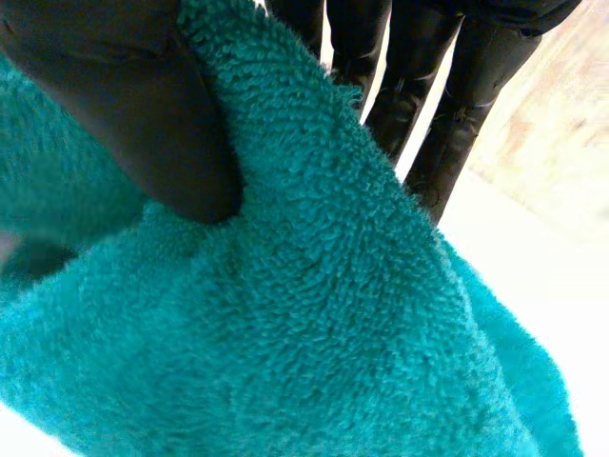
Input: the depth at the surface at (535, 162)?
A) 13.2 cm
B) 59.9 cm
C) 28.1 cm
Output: B)
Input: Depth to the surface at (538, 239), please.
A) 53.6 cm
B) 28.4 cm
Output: A)
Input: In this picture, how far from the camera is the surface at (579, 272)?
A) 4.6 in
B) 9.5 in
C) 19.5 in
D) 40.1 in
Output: C)
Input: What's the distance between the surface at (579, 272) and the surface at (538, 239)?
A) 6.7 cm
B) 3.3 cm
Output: A)
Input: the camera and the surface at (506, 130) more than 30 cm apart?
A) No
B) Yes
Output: B)
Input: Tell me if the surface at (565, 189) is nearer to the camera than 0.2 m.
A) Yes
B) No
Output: B)
